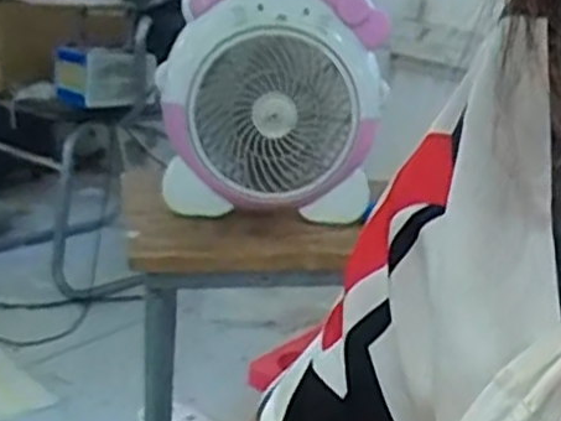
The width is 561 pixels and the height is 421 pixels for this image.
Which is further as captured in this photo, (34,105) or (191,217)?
(34,105)

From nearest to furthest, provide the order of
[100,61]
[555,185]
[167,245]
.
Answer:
[555,185]
[167,245]
[100,61]

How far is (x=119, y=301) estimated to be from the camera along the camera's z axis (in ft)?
6.45

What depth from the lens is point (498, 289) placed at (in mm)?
259

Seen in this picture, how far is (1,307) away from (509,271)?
1.84m

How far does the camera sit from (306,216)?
1.00 meters

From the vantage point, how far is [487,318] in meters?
0.26

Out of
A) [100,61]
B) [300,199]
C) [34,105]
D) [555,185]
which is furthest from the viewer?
[34,105]

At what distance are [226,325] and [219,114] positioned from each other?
884 mm

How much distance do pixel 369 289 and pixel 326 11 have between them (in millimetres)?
670

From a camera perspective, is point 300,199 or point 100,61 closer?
point 300,199

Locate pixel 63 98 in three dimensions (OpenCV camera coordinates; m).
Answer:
(-0.515, -0.266, 2.040)

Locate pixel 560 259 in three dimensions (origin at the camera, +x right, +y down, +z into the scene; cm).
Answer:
(8.2, 1.4, 24.4)

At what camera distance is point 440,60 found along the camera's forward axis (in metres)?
2.17

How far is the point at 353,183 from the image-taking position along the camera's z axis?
1.02m

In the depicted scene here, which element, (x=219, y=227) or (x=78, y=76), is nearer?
(x=219, y=227)

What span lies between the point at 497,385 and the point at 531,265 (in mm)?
38

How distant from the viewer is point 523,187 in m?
0.26

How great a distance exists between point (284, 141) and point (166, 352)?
0.27m

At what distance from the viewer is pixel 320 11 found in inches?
37.75

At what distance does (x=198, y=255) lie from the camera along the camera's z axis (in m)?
0.92

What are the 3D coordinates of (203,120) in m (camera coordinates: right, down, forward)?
(-0.087, -0.102, 0.970)

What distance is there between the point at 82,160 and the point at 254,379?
1.20m
